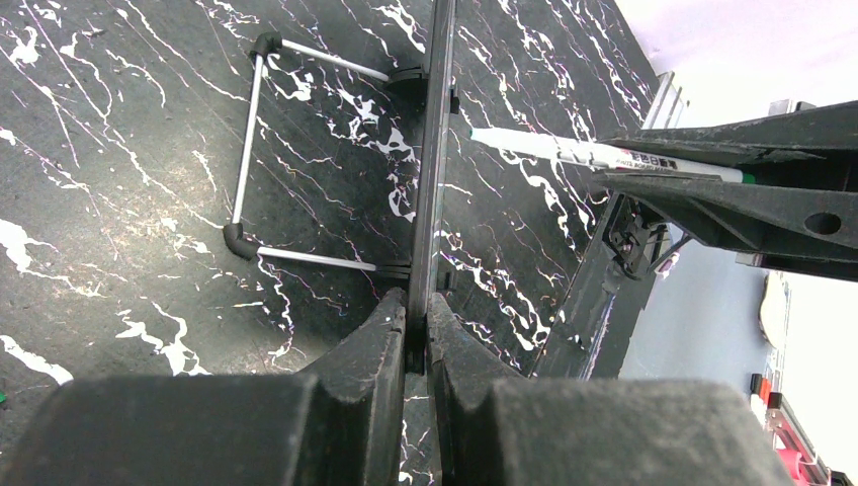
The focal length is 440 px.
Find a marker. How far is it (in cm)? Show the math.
Position in the image: (597, 156)
Opposite edges: (470, 134), (753, 182)
Size in pixels = sqrt((753 - 470)^2 + (182 - 134)^2) = 287 px
Actual size ≈ 12.7 cm
Depth = focal length * actual size / size in pixels = 440 * 12.7 / 287 = 19.5 cm
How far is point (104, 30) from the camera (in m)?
0.248
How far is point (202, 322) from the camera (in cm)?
25.6
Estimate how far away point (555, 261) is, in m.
0.461
